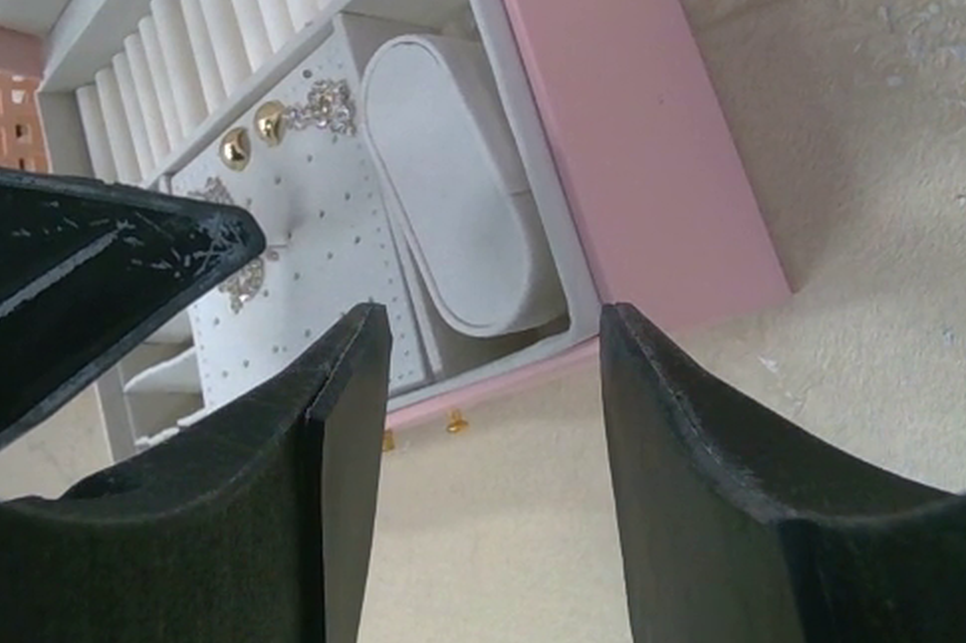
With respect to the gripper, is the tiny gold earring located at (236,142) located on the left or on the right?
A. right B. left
B
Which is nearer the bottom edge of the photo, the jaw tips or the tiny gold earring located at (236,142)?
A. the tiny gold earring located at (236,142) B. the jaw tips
B
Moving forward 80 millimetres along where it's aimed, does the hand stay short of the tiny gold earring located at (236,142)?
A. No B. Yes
B
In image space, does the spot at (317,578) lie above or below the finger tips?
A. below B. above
A
